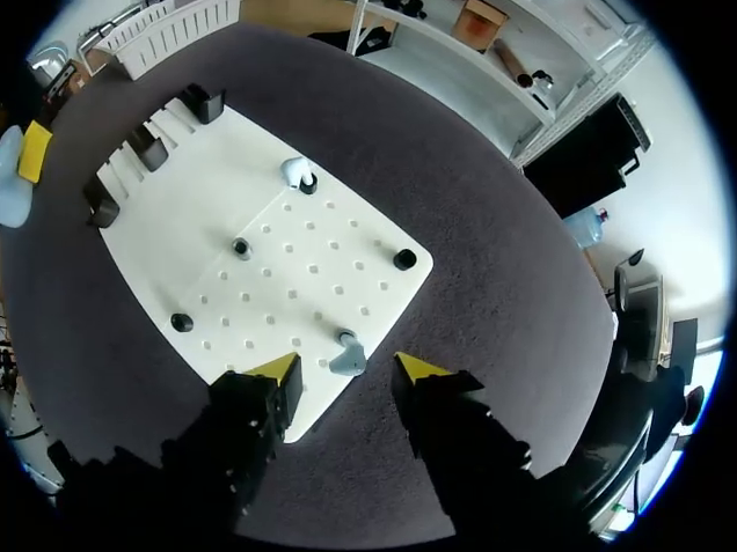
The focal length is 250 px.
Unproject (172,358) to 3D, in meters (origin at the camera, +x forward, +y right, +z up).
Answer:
(0.118, -0.130, -0.057)

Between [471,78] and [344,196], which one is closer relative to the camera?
[344,196]

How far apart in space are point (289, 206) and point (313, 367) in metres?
0.103

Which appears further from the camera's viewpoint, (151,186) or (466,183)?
(466,183)

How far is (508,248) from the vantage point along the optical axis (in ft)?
0.652

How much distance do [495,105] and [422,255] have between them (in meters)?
1.700

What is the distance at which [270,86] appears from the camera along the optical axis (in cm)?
17.7

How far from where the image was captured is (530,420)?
0.571 ft

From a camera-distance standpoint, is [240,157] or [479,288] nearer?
[240,157]

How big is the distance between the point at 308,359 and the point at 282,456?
3.03 inches

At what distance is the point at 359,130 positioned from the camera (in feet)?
0.610

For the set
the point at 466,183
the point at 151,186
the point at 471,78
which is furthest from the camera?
the point at 471,78

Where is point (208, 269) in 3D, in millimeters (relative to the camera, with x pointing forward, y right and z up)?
(130, -100, 4)

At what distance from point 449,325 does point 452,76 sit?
1.790m

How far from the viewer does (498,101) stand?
112.0 centimetres

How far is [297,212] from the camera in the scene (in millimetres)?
151

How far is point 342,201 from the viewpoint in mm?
160

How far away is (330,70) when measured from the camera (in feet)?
0.654

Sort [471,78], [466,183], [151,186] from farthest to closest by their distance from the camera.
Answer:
[471,78] → [466,183] → [151,186]

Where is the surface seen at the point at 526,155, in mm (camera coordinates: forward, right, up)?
(946, 819, 602)

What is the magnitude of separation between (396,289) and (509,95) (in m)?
1.687

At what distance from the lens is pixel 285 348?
13.4 cm

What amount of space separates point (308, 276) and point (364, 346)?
5.5 centimetres
